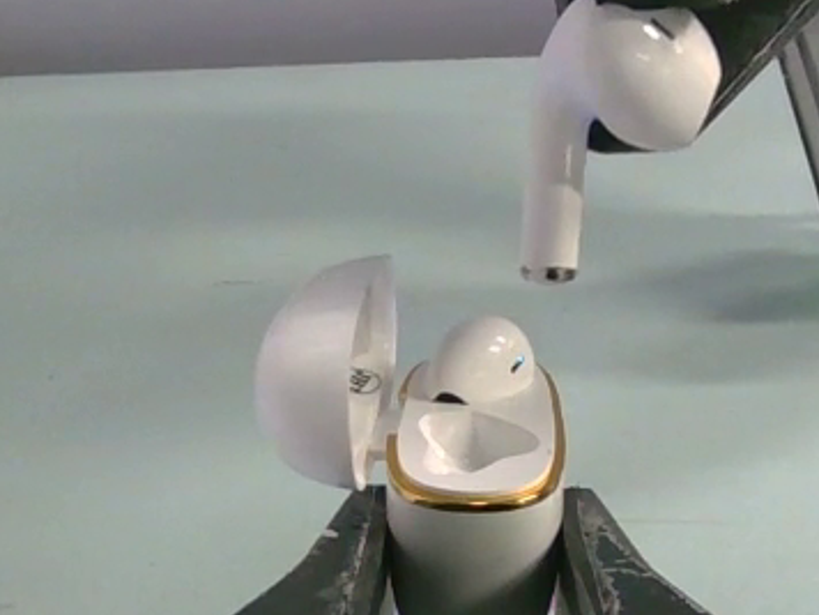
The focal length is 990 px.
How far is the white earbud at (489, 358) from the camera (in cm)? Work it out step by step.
Real size ≈ 1.3 cm
Endpoints: (428, 372), (529, 350)
Apparent size = √((529 - 428)² + (372 - 350)²) = 103 px
Depth = focal length × real size / apparent size = 990 × 1.3 / 103 = 12.5 cm
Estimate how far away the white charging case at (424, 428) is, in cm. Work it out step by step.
Real size ≈ 5.0 cm
Endpoints: (314, 276), (549, 601)
Apparent size = √((549 - 314)² + (601 - 276)²) = 401 px
Depth = focal length × real size / apparent size = 990 × 5.0 / 401 = 12.3 cm
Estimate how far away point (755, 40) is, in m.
0.11
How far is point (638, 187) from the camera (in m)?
0.68
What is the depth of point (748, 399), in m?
0.56
